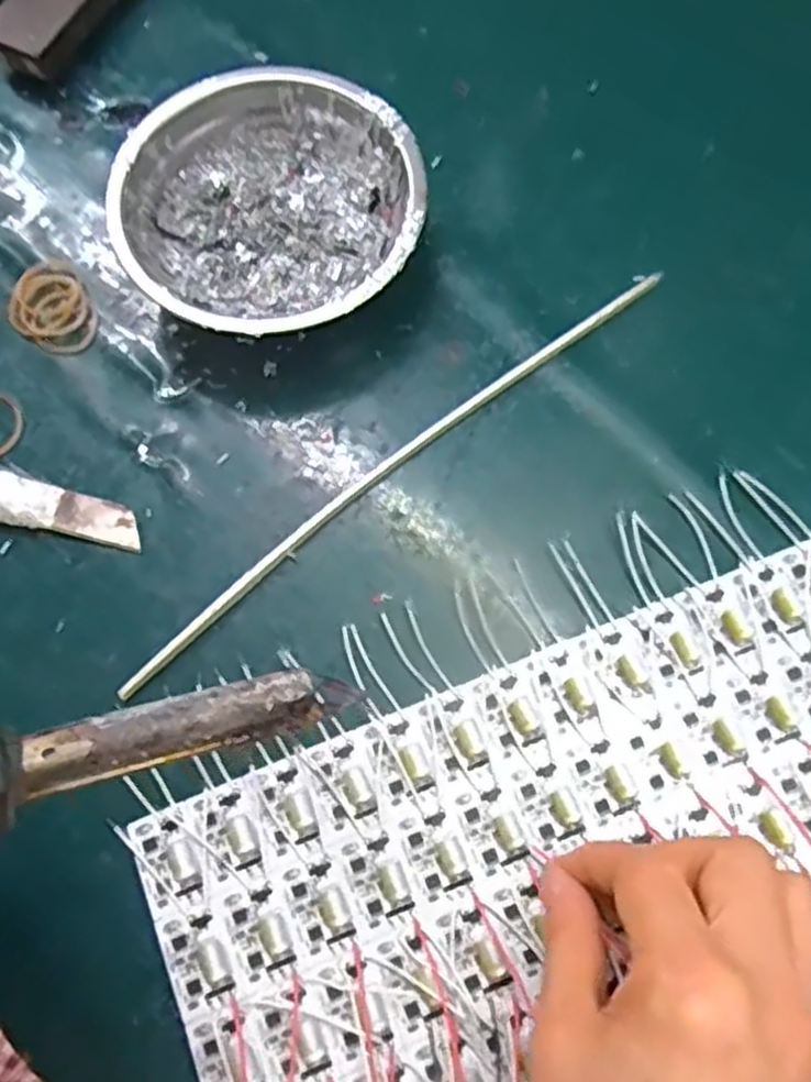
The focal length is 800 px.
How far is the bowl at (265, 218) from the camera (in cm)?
33.8
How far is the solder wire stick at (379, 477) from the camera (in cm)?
33.2
